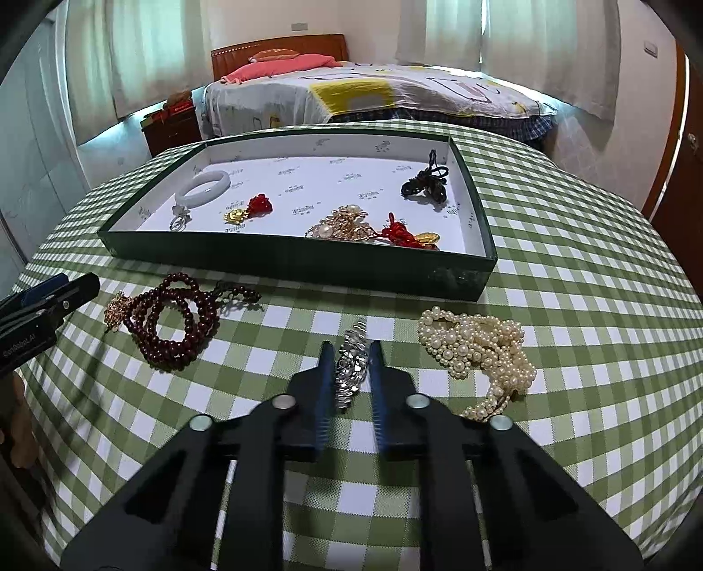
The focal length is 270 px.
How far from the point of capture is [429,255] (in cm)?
12.7

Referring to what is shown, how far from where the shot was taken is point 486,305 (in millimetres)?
147

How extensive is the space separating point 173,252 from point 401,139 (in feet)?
0.836

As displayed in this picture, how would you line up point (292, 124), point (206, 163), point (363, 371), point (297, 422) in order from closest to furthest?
point (297, 422)
point (363, 371)
point (206, 163)
point (292, 124)

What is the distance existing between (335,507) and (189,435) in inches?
2.57

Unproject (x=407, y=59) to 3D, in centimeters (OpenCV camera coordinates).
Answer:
(42.8, -172.4, 152.0)

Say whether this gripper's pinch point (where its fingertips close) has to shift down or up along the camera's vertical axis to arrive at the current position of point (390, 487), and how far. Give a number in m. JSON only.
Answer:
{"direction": "down", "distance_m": 0.046}

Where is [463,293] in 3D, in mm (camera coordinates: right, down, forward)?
(63, 6, 144)

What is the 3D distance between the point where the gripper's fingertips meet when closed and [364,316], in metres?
0.025

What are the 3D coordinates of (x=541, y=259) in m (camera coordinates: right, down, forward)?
(0.147, -0.018, 0.173)

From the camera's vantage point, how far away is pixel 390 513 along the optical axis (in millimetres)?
78

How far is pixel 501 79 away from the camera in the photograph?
108.4 cm

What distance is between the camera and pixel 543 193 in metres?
0.251

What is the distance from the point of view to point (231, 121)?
1.091 m

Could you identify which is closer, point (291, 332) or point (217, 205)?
point (291, 332)

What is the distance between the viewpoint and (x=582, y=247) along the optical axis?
0.183 metres

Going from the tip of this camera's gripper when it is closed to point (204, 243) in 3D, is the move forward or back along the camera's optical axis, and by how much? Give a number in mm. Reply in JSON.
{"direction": "forward", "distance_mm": 21}

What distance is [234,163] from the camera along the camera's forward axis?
0.311 m

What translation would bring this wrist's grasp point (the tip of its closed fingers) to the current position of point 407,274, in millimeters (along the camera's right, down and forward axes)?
(28, -41, 12)

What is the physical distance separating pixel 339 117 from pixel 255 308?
0.532 m

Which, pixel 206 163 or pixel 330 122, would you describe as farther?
pixel 330 122

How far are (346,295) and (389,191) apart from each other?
12.5cm

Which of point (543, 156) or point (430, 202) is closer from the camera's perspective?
point (430, 202)

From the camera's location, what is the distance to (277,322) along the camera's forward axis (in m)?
0.144

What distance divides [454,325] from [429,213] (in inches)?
4.32

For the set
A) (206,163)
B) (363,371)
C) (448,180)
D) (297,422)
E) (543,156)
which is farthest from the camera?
(543,156)

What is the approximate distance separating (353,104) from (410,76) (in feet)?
1.487
